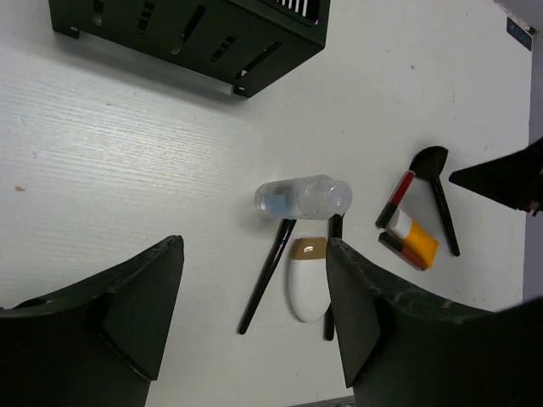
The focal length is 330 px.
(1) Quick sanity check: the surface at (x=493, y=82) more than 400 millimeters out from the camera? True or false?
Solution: True.
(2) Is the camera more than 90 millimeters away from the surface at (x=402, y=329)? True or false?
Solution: False.
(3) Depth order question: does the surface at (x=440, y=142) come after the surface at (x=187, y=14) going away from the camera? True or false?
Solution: True.
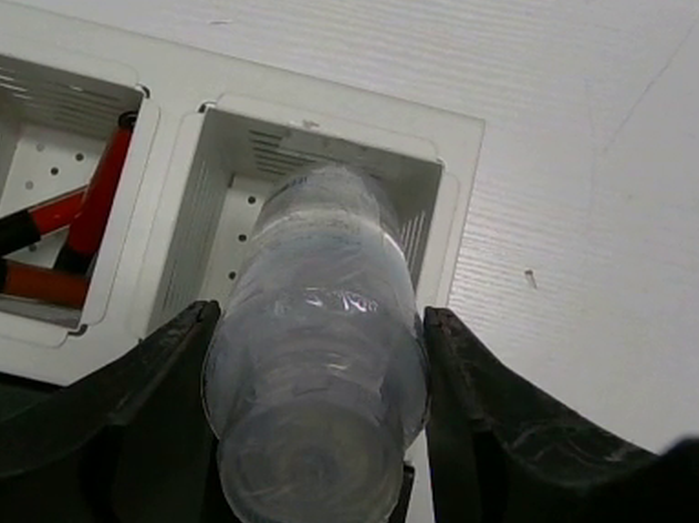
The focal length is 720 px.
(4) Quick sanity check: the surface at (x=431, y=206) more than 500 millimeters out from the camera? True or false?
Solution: False.
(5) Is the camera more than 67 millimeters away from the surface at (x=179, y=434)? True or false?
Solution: True.
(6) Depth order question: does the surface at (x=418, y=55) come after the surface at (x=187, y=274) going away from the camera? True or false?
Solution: True.
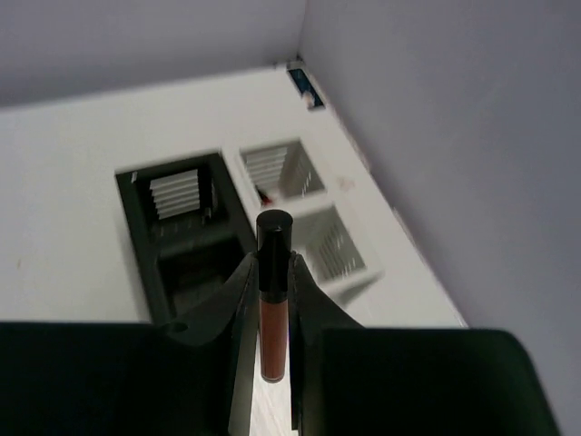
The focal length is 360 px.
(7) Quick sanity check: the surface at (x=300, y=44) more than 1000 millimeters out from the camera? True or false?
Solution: False.
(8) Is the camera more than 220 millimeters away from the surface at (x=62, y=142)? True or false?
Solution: True.
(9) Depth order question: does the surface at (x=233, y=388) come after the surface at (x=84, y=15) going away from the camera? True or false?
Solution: False.
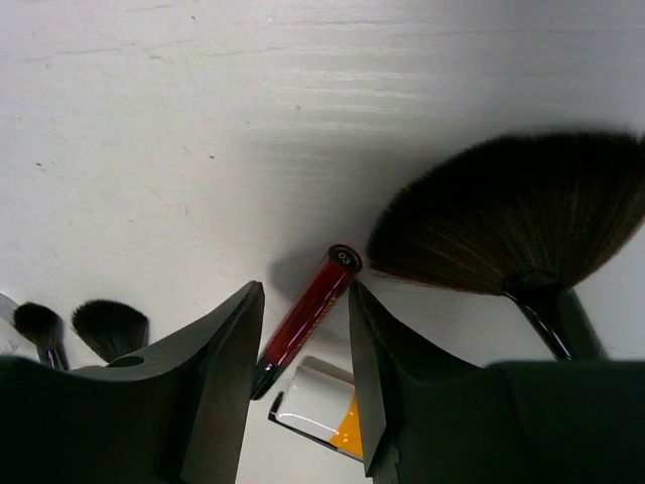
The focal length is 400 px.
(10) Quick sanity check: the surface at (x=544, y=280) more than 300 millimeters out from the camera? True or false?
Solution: False.
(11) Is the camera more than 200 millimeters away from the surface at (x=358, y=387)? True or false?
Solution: False.
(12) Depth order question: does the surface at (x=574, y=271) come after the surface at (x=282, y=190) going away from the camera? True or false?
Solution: False.
